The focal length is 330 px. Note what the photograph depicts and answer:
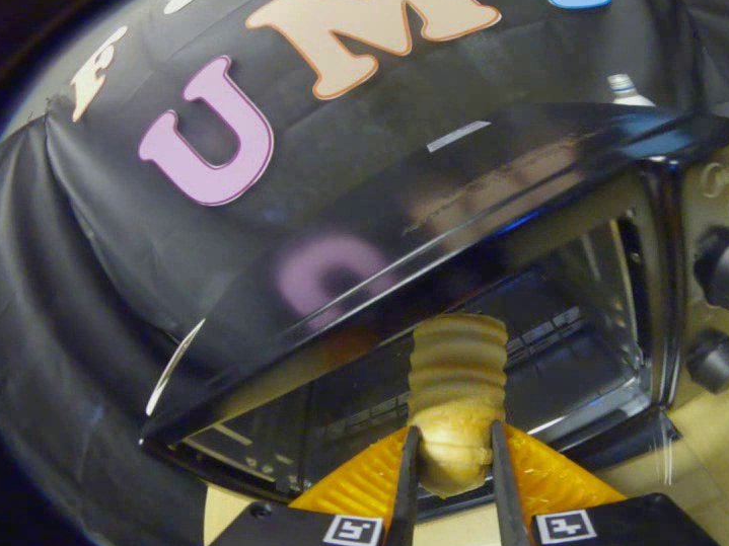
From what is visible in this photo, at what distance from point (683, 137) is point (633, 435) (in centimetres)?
19.5

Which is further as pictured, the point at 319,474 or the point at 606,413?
the point at 319,474

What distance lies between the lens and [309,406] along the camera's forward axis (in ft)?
0.88

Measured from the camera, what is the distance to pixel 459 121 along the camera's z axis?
509 mm

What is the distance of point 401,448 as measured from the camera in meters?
0.11

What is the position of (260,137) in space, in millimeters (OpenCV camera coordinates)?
(-214, -291, 561)

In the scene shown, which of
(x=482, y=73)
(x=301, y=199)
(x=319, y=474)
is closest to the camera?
(x=319, y=474)

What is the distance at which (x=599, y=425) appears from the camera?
5.47 inches

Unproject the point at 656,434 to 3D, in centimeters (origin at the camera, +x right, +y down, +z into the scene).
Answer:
(17.6, 11.7, 12.3)

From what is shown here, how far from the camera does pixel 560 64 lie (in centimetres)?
40.6

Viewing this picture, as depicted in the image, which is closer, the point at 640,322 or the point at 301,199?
the point at 640,322

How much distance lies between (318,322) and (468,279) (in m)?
0.04

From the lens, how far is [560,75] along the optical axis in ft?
1.38

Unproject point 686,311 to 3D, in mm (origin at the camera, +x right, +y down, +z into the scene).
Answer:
(115, 14, 78)

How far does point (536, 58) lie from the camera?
1.345 ft

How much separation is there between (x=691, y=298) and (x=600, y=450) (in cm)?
13.5

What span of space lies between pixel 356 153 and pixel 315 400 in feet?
1.55

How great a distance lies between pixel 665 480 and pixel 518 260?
20.2cm

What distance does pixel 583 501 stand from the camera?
0.175 ft

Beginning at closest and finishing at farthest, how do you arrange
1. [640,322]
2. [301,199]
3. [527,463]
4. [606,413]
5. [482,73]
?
[527,463] → [640,322] → [606,413] → [482,73] → [301,199]

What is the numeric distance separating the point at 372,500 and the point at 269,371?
0.182ft

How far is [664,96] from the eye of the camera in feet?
1.22
